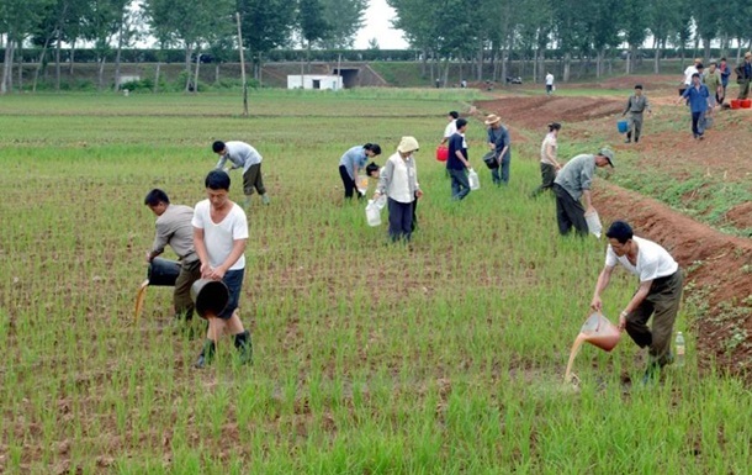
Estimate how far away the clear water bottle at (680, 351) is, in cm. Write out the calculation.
Edge pixels: (680, 331), (680, 366)
Real size ≈ 25.7 cm
Apparent size = 366 − 331 = 35 px
Focal length ≈ 1100 px
Distance = focal length × real size ÷ apparent size = 1100 × 25.7 ÷ 35 = 807.7 cm
